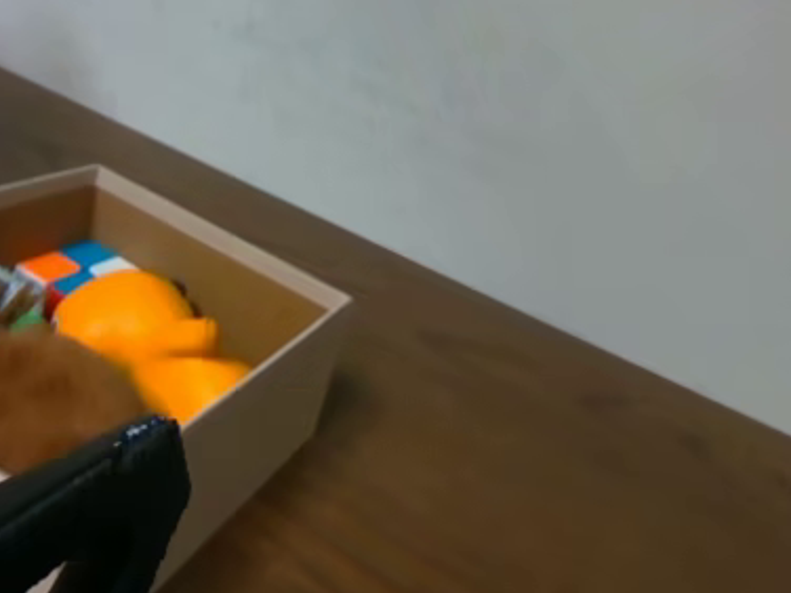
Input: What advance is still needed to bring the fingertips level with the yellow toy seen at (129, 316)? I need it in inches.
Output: 8.8
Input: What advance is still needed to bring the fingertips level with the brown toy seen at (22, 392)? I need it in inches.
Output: 5.3
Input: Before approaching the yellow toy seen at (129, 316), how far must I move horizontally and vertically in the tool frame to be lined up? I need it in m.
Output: 0.190 to the left, then 0.113 down
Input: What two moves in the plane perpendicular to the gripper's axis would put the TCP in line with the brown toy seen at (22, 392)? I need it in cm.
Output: 18.3 to the left, then 9.3 down
